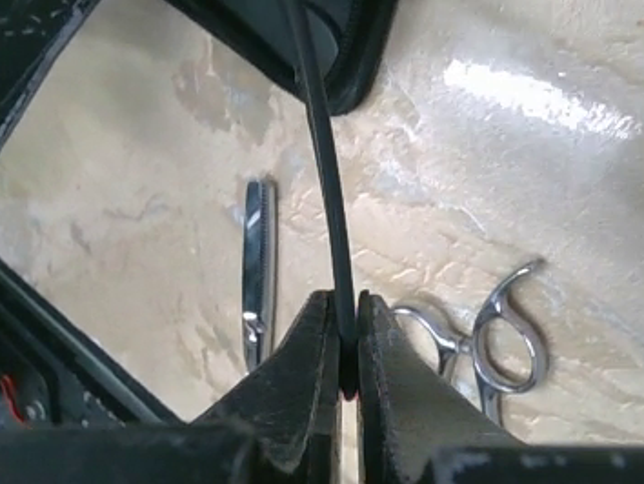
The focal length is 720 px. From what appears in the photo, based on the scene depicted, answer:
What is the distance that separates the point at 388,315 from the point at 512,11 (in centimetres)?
9.3

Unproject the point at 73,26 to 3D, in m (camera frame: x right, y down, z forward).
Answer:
(-0.078, -0.068, 0.228)

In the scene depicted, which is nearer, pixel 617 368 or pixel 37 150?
pixel 617 368

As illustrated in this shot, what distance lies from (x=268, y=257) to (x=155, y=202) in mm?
84

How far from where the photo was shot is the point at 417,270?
22.7 centimetres

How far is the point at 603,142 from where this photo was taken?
0.169 meters

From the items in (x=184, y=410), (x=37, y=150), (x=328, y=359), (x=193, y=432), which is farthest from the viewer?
(x=37, y=150)

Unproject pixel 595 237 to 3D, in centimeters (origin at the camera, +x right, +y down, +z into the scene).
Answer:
(7.0, -0.1, 17.8)

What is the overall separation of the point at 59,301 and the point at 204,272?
0.595ft

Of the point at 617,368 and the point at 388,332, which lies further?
the point at 617,368

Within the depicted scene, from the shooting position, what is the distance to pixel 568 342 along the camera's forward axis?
7.63 inches

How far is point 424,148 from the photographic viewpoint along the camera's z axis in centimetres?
20.9

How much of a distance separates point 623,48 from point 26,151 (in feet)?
1.182

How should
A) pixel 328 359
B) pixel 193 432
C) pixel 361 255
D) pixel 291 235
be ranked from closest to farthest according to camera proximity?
1. pixel 193 432
2. pixel 328 359
3. pixel 361 255
4. pixel 291 235

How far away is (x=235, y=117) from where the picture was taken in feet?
0.886

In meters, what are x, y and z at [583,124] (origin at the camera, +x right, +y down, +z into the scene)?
(0.064, -0.029, 0.171)

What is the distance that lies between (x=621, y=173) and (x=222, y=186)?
166 millimetres

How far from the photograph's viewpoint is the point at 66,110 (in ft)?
1.215

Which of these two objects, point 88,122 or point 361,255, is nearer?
point 361,255

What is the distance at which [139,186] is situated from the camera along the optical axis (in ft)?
1.115

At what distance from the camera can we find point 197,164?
29.9cm

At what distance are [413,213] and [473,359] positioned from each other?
0.048 meters

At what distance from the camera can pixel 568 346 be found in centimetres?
19.4
